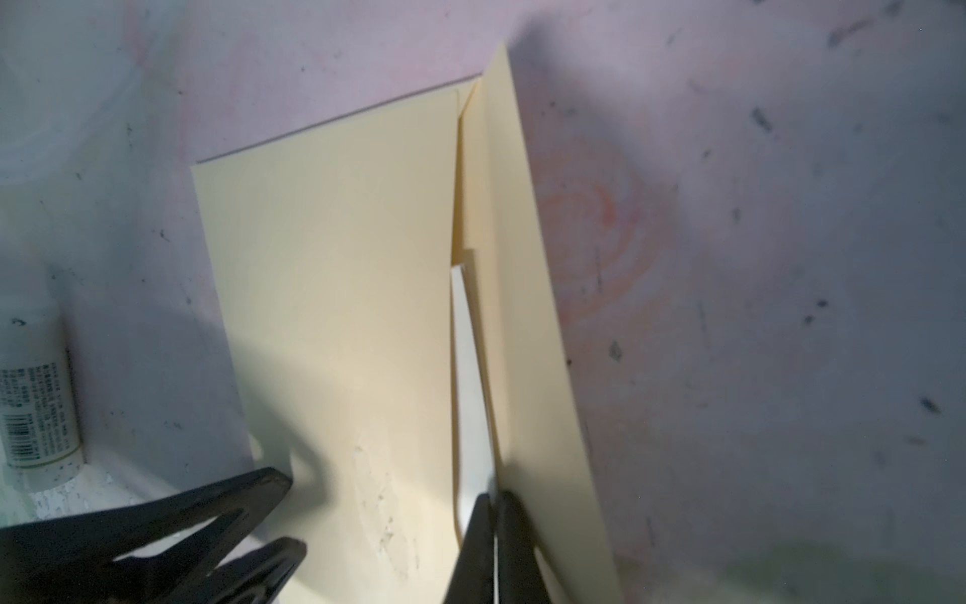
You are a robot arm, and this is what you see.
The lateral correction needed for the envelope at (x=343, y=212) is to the left.
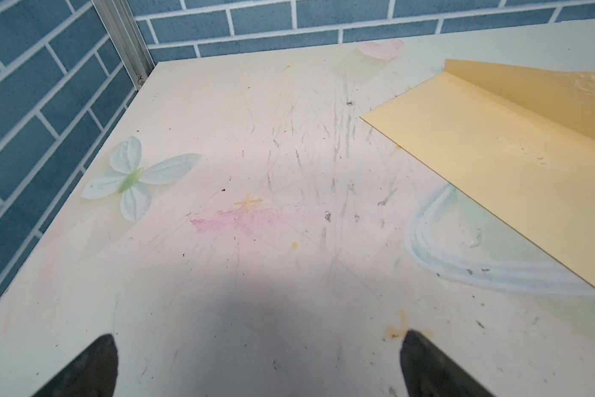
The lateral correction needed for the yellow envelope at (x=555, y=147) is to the right.
